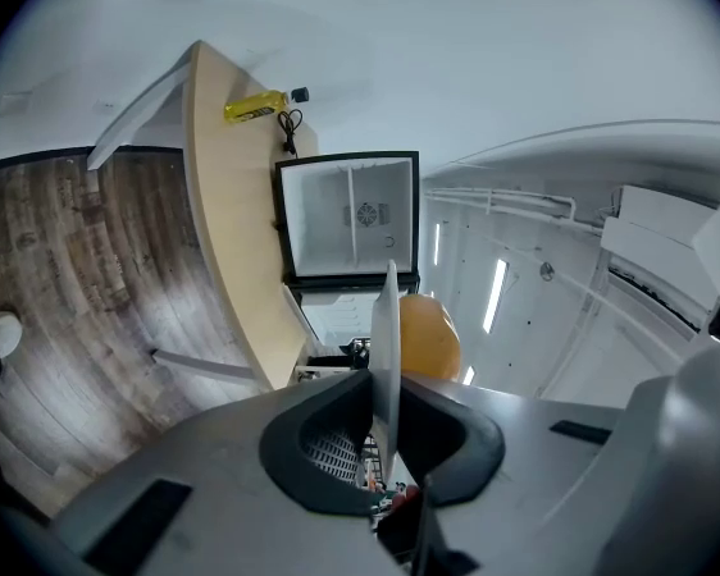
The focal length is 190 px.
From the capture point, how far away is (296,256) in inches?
25.77

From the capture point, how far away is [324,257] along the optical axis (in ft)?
2.526

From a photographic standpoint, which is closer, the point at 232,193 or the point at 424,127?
the point at 232,193

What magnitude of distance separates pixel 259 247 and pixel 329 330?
499mm

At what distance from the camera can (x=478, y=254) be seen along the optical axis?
374.6 cm

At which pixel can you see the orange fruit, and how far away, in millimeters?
[428,341], 126 millimeters

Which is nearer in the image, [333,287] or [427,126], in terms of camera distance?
[333,287]

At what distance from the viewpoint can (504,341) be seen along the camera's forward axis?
121.76 inches

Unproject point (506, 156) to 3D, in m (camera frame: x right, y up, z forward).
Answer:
(1.378, 1.230, 1.301)

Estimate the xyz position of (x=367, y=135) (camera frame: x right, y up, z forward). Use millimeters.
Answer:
(36, 1015, 1064)

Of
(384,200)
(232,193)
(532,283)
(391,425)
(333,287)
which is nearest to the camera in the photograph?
(391,425)

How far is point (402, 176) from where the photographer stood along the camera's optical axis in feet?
1.763

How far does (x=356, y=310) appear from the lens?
74.6 cm

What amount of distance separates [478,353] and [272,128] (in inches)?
201.36

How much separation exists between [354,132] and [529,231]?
281.2cm

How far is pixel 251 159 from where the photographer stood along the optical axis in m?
0.423

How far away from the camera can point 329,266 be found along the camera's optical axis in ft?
2.276

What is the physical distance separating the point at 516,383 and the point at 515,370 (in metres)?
0.236
